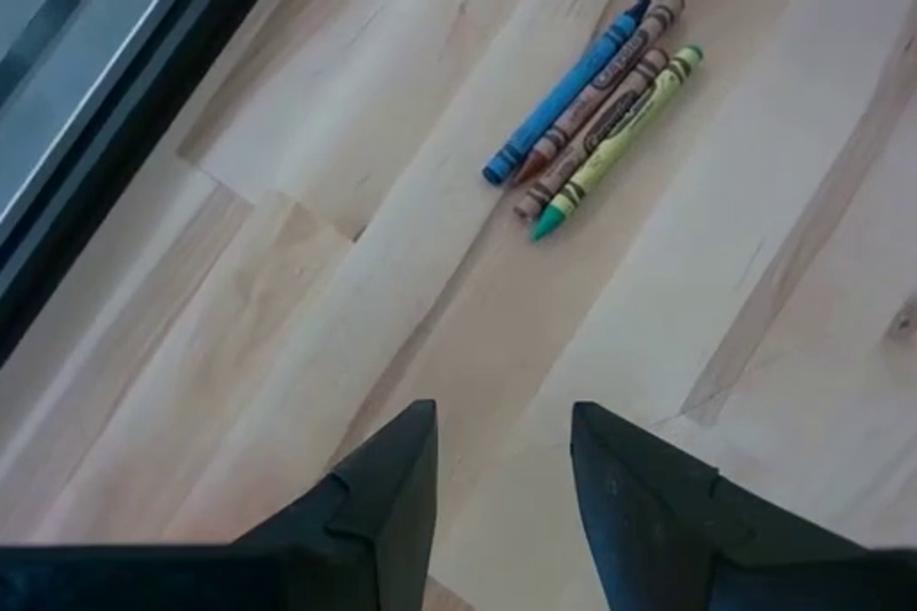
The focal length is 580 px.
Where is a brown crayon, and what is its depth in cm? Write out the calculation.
Location: (629, 95)
Opposite edges: (522, 218), (664, 54)
Apparent span = √((664 - 522)² + (218 - 54)²) = 217 px
Actual span ≈ 8.0 cm
Distance = focal length × actual span / apparent span = 580 × 8.0 / 217 = 21.4 cm
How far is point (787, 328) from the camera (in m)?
0.199
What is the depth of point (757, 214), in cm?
20.5
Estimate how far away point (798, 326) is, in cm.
19.9
